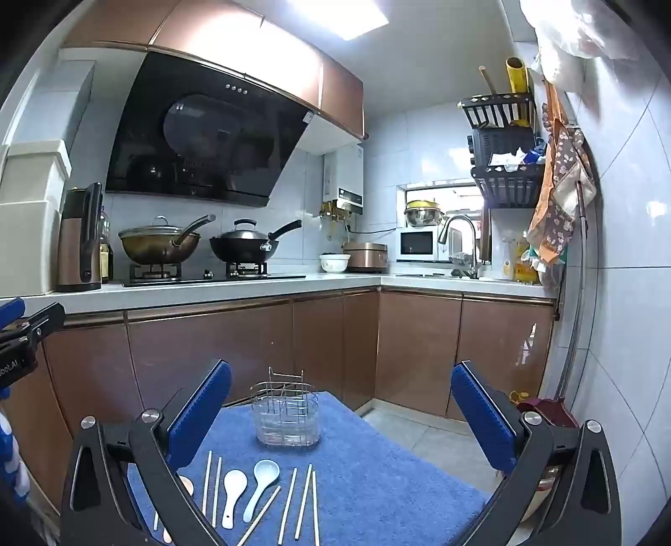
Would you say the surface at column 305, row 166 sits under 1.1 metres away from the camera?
no
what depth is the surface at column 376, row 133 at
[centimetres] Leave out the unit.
194.0
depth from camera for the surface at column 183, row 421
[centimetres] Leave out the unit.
6.6
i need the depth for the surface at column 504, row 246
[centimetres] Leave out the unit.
140.4
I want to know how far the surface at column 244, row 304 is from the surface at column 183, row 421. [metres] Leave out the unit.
0.725
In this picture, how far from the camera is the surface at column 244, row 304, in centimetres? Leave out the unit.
74.9
